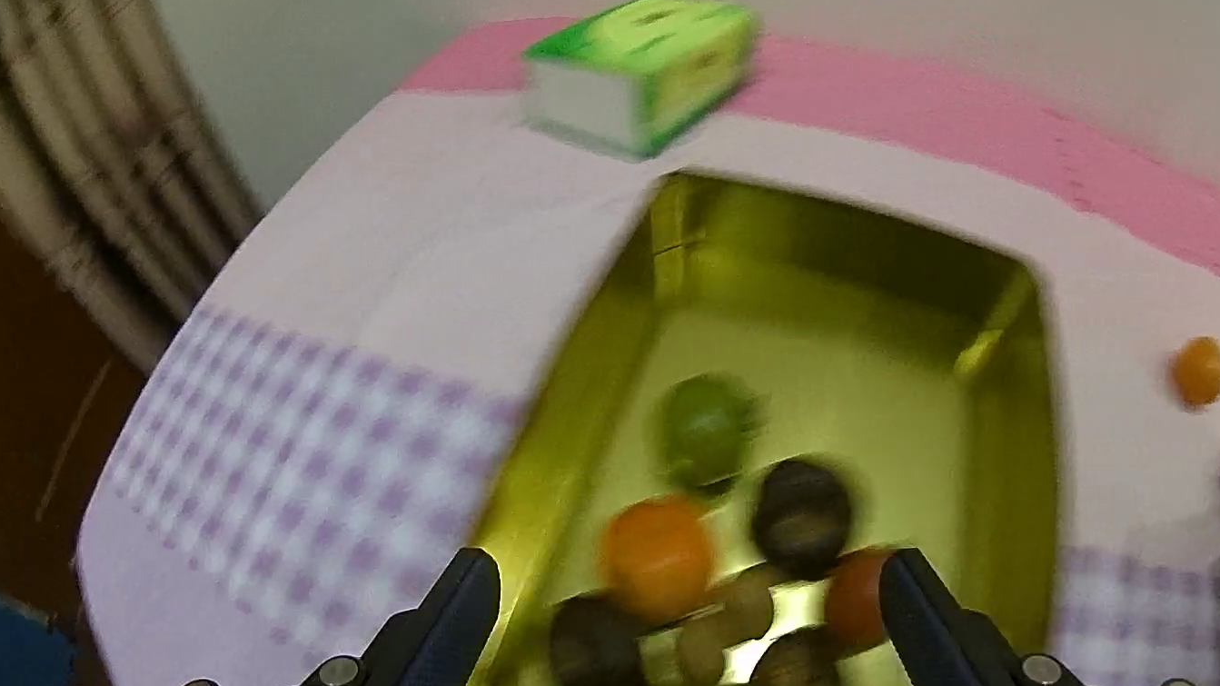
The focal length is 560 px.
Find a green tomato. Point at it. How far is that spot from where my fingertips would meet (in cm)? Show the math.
Where the fingertips would meet: at (688, 549), depth ≈ 13.1 cm
Green tomato: at (710, 416), depth ≈ 18.8 cm
Forward = object depth - fingertip depth = 18.8 - 13.1 = 5.7 cm
Right of the fingertips ≈ 0.7 cm
Down from the fingertips ≈ -3.0 cm
Total distance = sqrt(forward^2 + right^2 + down^2) = sqrt(5.7^2 + 0.7^2 + (-3.0)^2) = 6.5 cm
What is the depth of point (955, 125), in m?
0.342
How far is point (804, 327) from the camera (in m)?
0.245
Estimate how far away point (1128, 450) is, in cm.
21.1
